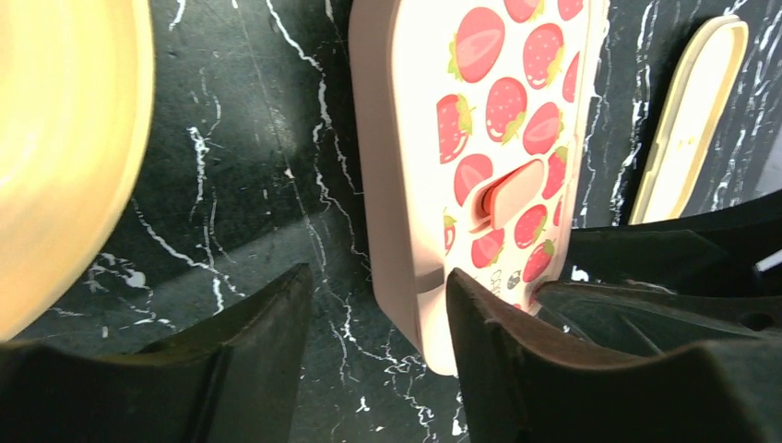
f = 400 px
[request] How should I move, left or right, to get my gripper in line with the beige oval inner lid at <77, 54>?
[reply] left
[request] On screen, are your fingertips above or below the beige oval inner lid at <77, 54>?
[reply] below
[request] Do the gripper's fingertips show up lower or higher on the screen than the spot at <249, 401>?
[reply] higher
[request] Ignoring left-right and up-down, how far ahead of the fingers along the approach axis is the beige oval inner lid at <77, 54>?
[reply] 1.9 cm
